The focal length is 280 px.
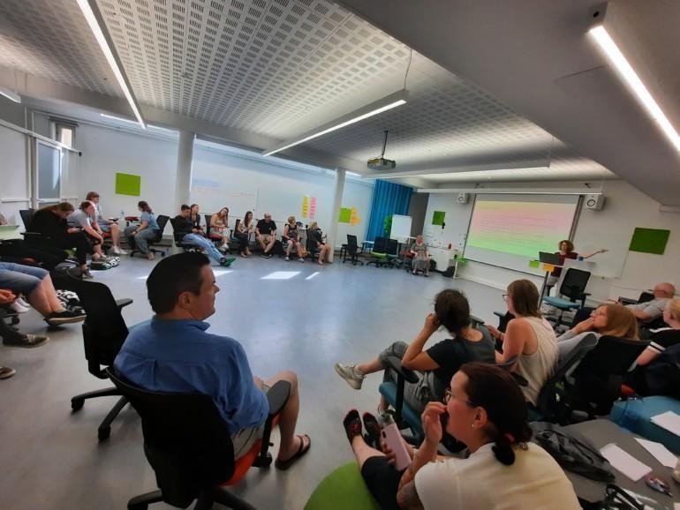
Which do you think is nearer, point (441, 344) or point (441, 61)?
point (441, 344)

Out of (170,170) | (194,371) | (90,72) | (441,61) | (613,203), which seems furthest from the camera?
(170,170)

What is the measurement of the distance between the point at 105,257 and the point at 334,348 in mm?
4480

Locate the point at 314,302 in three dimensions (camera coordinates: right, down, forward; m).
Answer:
(-0.39, 0.74, 4.42)

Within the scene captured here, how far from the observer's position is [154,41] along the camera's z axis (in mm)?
2947

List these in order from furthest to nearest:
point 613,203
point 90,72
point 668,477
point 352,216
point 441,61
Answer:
1. point 352,216
2. point 613,203
3. point 90,72
4. point 441,61
5. point 668,477

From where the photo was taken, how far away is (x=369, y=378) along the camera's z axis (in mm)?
2527

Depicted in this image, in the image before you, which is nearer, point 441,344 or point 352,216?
point 441,344

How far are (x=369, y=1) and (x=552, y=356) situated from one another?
2.33 m

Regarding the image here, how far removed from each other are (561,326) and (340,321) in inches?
149

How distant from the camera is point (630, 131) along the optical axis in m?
2.55

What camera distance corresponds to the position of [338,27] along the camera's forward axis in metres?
2.44

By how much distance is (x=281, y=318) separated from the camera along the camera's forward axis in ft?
11.6

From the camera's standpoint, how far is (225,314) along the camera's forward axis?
3422mm

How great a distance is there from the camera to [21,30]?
118 inches

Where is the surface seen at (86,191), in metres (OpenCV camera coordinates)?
(-5.62, -1.40, 6.30)

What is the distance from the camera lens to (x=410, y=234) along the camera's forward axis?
10.5 metres

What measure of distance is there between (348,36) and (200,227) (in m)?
4.98

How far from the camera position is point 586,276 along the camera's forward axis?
16.0ft

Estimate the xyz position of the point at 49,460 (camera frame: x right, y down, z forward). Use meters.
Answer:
(-1.46, 1.03, 1.43)

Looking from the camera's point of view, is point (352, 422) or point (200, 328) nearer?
point (200, 328)

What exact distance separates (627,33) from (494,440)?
228cm

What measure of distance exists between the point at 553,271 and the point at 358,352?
464 centimetres
